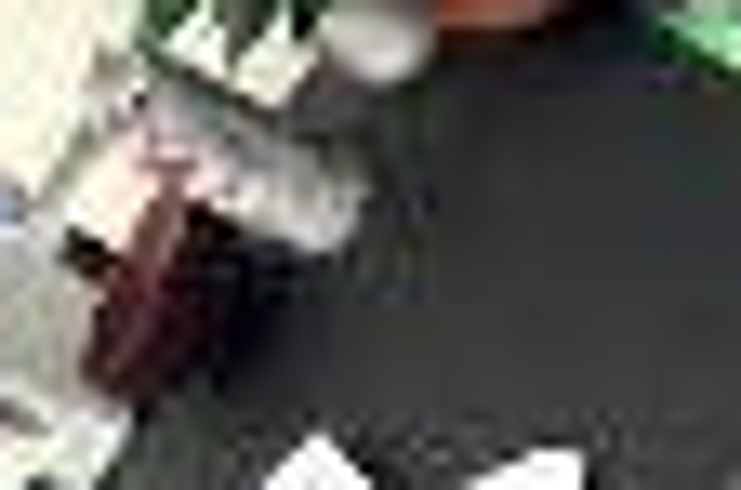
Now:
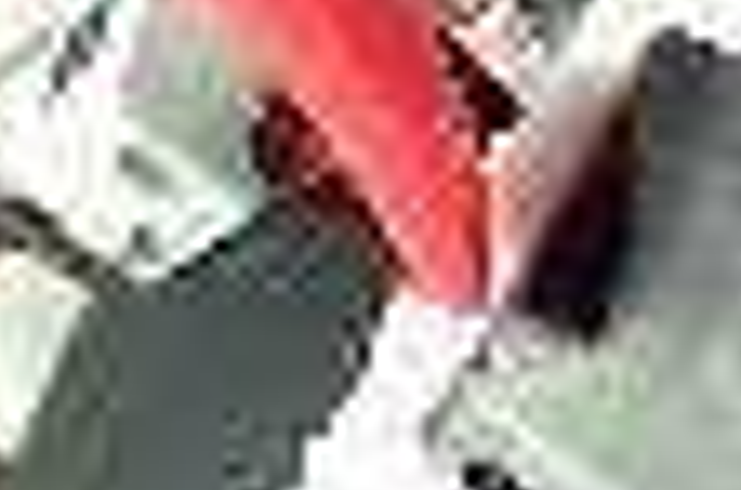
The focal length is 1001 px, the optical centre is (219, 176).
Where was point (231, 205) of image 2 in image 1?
[103, 427]
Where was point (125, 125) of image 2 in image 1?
out of view
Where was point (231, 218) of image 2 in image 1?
[110, 442]
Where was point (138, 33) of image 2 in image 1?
out of view
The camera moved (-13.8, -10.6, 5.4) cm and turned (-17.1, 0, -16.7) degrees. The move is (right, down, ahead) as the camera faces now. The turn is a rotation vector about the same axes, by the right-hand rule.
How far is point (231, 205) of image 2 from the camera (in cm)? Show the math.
In image 1: (103, 427)
Lens distortion: small
With the camera's turn undone = (103, 427) rotated by (17.1, 0, 16.7) degrees = (83, 85)
Shift in x = 83 - 231 = -148 px
Pixels from centre = 83 - 219 = -136 px
Depth = (focal length · move right - pixels from centre · move ahead) / shift = (1001 · (-13.8) - (-136) · 5.4) / (-148) = (-13813.8 - (-734.4)) / (-148) = -13079.4 / (-148) = 88.4 cm
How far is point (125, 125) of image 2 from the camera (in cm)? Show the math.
In image 1: out of view, so can't triangulate
Estimated depth ≈ 82.9 cm
